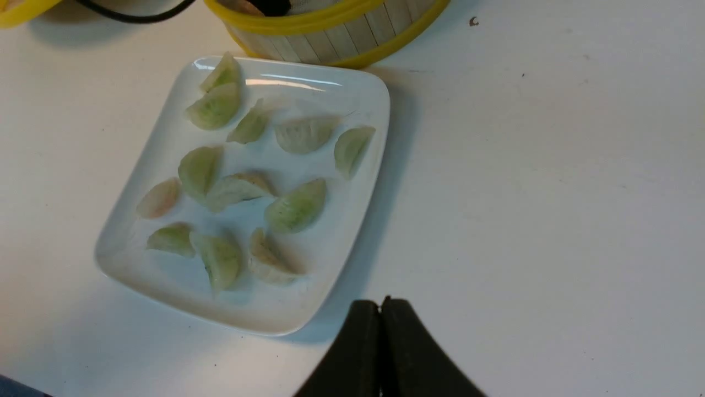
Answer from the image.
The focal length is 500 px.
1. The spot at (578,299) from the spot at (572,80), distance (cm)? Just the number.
17
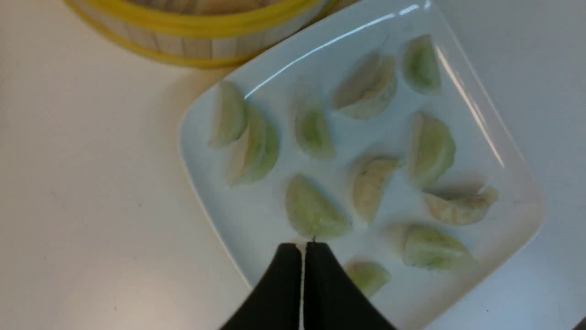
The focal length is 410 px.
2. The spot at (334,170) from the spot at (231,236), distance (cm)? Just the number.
10
